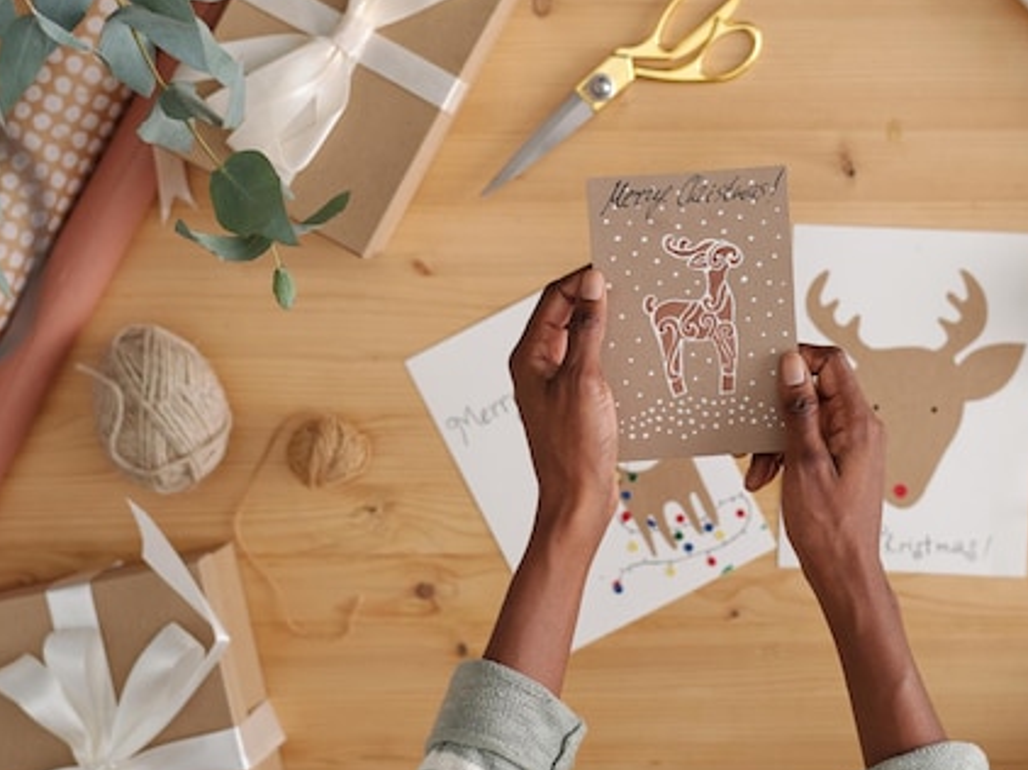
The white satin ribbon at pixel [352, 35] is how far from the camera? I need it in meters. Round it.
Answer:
1.25 meters
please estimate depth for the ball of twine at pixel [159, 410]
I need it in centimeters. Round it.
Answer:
125 centimeters
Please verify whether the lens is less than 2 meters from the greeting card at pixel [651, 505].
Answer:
yes
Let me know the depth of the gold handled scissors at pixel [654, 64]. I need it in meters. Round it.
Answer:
1.29 meters
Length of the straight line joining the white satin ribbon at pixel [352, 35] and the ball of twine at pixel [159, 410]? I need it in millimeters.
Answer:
254 millimeters
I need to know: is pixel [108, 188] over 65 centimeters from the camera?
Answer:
yes
